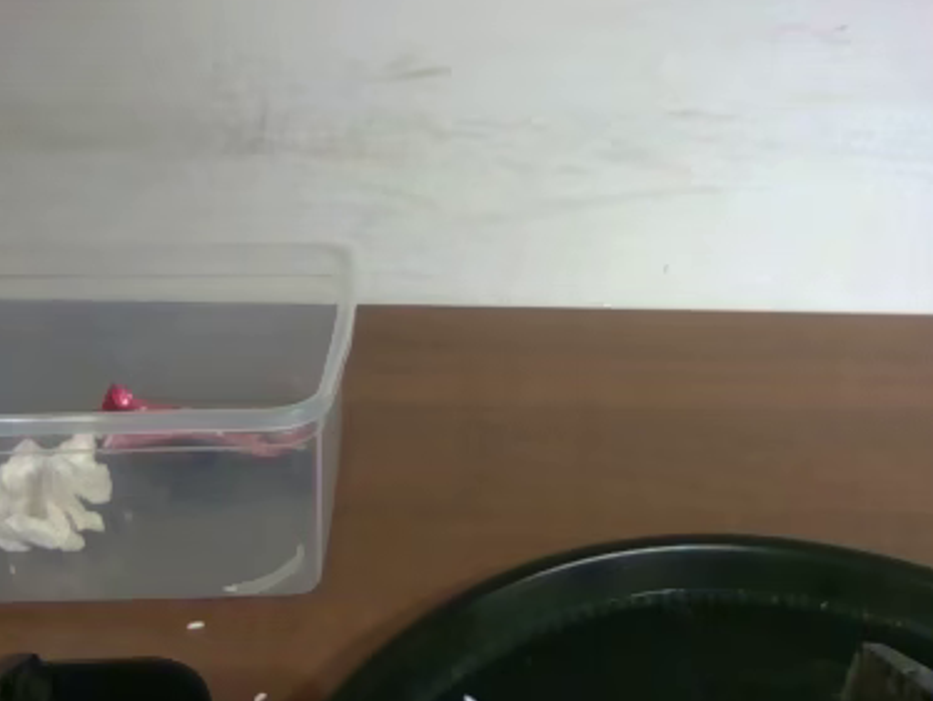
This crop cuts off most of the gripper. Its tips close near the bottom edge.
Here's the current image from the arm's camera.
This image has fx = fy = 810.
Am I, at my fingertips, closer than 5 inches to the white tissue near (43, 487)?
Nope.
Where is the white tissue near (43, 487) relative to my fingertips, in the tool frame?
Left 6.0 inches, then down 3.4 inches, then forward 7.2 inches.
